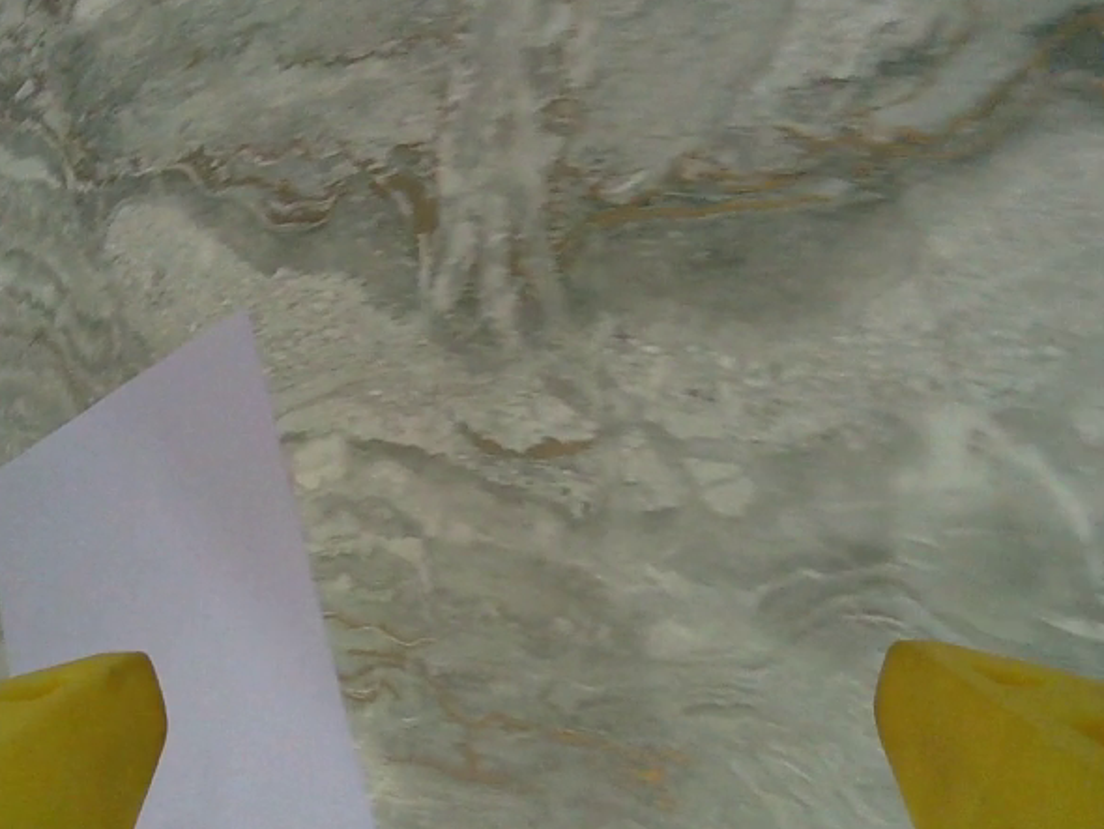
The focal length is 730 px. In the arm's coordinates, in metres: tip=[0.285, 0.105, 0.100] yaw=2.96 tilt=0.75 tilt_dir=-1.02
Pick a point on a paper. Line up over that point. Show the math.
Paper: at (146, 528)
Going straight down, the gripper lands at: (718, 589)
Offset right in the image: about -0.214 m
Offset up in the image: about 0.008 m
Image right, in the arm's axes = (cos(yaw), sin(yaw)) = (cos(2.96), sin(2.96)) = (-0.984, 0.181)
Image up, in the arm's axes = (-sin(yaw), cos(yaw)) = (-0.181, -0.984)
Move = offset right * image right + offset up * image up = -0.214 * (-0.984, 0.181) + 0.008 * (-0.181, -0.984) = (0.209, -0.047) m
New position = tip + move = (0.285, 0.105) + (0.209, -0.047) = (0.494, 0.058) m
Distance to move = sqrt(0.209^2 + (-0.047)^2) = 0.214 m
Already lined up (within 0.02 m)? 0.214 >= 0.02, so no
